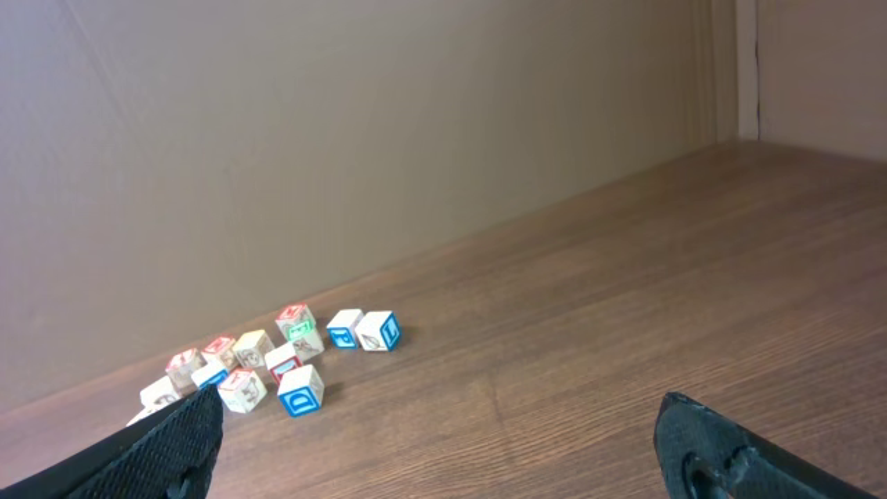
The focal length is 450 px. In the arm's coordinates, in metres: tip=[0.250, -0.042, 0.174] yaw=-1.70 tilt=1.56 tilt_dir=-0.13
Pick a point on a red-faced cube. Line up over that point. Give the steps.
Red-faced cube: pixel (282, 359)
Where the gripper would land: below the image
Offset right in the image ~ -0.219 m
Offset up in the image ~ 0.289 m
Image right, in the arm's axes = (cos(yaw), sin(yaw)) = (cos(-1.70), sin(-1.70)) = (-0.129, -0.992)
Image up, in the arm's axes = (-sin(yaw), cos(yaw)) = (0.992, -0.129)
Move = offset right * image right + offset up * image up = -0.219 * (-0.129, -0.992) + 0.289 * (0.992, -0.129) = (0.315, 0.180) m
New position = tip + move = (0.250, -0.042) + (0.315, 0.180) = (0.565, 0.138) m
Distance to move = sqrt(0.315**2 + 0.180**2) = 0.363 m
Lined up before the move (within 0.02 m)? 0.363 >= 0.02, so no
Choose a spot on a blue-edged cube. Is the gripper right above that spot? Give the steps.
Blue-edged cube: pixel (300, 392)
Where the gripper would land: below the image
Offset right in the image ~ -0.186 m
Offset up in the image ~ 0.238 m
Image right, in the arm's axes = (cos(yaw), sin(yaw)) = (cos(-1.70), sin(-1.70)) = (-0.129, -0.992)
Image up, in the arm's axes = (-sin(yaw), cos(yaw)) = (0.992, -0.129)
Move = offset right * image right + offset up * image up = -0.186 * (-0.129, -0.992) + 0.238 * (0.992, -0.129) = (0.260, 0.154) m
New position = tip + move = (0.250, -0.042) + (0.260, 0.154) = (0.510, 0.112) m
Distance to move = sqrt(0.260**2 + 0.154**2) = 0.302 m
Lined up (within 0.02 m)? 0.302 >= 0.02, so no
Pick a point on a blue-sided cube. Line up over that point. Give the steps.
Blue-sided cube: pixel (343, 325)
Where the gripper would land: below the image
Offset right in the image ~ -0.160 m
Offset up in the image ~ 0.326 m
Image right, in the arm's axes = (cos(yaw), sin(yaw)) = (cos(-1.70), sin(-1.70)) = (-0.129, -0.992)
Image up, in the arm's axes = (-sin(yaw), cos(yaw)) = (0.992, -0.129)
Move = offset right * image right + offset up * image up = -0.160 * (-0.129, -0.992) + 0.326 * (0.992, -0.129) = (0.344, 0.117) m
New position = tip + move = (0.250, -0.042) + (0.344, 0.117) = (0.594, 0.075) m
Distance to move = sqrt(0.344**2 + 0.117**2) = 0.363 m
Lined up before the move (within 0.02 m)? 0.363 >= 0.02, so no
